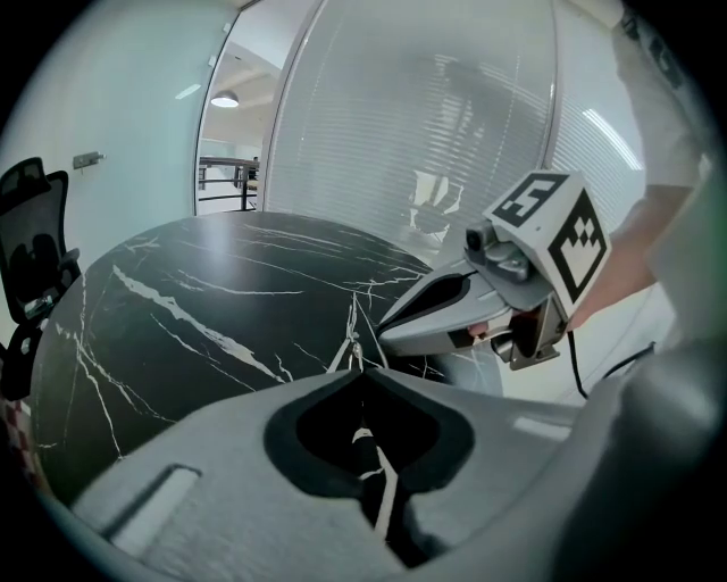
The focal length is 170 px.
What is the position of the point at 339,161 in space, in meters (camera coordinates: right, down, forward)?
(-0.097, -0.493, 0.573)

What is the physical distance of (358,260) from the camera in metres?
0.37

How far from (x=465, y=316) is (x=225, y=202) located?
2325 millimetres

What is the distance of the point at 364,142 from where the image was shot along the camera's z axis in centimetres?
51.8

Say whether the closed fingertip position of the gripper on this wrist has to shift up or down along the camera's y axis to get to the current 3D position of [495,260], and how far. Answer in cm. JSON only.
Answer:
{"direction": "up", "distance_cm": 7.3}

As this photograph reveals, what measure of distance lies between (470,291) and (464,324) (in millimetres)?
30

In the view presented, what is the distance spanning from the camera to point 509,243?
0.340 ft

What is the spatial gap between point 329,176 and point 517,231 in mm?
707

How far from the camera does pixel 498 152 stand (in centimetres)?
40.3

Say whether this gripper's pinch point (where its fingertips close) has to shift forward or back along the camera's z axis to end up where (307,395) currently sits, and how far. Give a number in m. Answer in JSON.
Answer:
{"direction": "back", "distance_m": 0.040}

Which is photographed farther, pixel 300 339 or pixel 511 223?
pixel 300 339

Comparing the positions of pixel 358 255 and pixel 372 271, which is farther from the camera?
pixel 358 255

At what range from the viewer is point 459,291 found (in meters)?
0.15

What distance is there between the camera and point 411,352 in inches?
5.22

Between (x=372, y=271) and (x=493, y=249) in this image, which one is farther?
(x=372, y=271)

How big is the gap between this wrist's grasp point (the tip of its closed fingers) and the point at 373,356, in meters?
0.07

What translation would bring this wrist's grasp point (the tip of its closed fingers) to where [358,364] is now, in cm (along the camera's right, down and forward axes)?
(-1.4, 2.1, 5.1)

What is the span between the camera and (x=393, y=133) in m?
0.48

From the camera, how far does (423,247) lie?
0.63 meters

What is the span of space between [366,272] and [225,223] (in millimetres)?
405

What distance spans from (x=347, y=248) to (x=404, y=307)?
29.9cm

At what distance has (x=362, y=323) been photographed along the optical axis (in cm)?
21.3

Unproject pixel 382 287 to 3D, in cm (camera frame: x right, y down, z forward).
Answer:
(3.3, -0.3, 30.5)

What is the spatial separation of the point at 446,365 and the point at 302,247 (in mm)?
343

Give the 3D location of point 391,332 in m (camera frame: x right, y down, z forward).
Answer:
(0.023, 0.036, 0.139)

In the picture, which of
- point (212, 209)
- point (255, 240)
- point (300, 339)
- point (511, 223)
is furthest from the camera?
point (212, 209)

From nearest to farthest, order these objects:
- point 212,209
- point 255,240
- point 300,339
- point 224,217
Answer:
1. point 300,339
2. point 255,240
3. point 224,217
4. point 212,209
